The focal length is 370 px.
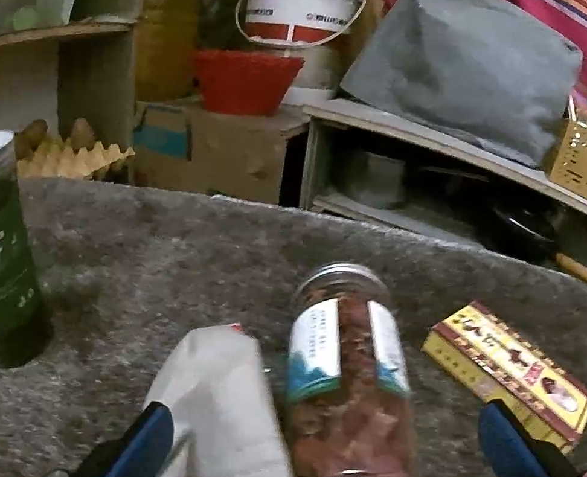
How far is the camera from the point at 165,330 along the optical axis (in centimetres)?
21.8

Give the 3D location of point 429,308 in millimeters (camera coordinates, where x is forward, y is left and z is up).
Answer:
(268, -104, -52)

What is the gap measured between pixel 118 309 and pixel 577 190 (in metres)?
0.747

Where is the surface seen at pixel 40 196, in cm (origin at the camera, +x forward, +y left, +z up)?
(33.9, 27.7, 5.6)

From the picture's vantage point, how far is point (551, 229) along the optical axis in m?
0.650

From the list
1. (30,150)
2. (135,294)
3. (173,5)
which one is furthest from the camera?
(173,5)

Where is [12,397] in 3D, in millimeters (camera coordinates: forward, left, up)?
(153, 163, -81)

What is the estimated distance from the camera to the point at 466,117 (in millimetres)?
664

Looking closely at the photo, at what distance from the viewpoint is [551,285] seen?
1.039 ft

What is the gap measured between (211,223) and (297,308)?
147mm

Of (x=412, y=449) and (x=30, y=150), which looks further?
(x=30, y=150)

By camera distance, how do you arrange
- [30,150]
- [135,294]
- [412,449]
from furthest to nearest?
[30,150]
[135,294]
[412,449]

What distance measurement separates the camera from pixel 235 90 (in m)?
0.674

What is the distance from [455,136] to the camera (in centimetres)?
69.1

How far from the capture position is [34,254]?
26.1cm

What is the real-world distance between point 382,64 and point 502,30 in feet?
0.968

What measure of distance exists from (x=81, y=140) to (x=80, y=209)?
0.447m

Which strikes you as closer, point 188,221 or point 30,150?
point 188,221

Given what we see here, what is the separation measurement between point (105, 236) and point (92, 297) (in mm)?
75

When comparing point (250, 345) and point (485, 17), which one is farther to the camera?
point (485, 17)

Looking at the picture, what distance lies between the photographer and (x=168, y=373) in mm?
137

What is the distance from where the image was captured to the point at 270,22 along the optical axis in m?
0.777

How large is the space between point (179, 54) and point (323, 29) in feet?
1.113
